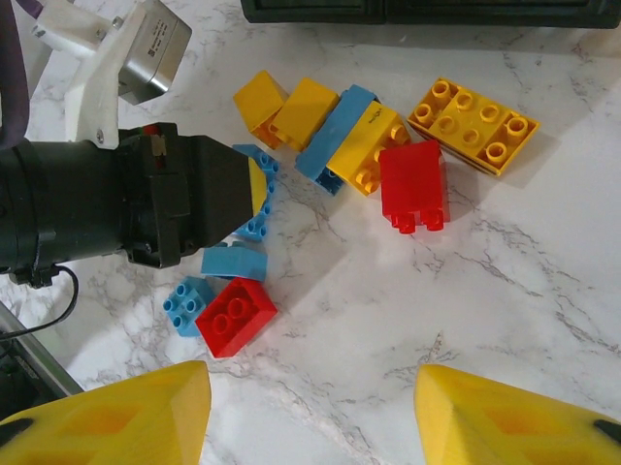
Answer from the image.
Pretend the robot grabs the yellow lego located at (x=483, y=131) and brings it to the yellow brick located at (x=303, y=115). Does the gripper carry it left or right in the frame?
Left.
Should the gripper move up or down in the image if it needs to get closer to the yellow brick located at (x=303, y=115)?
Up.
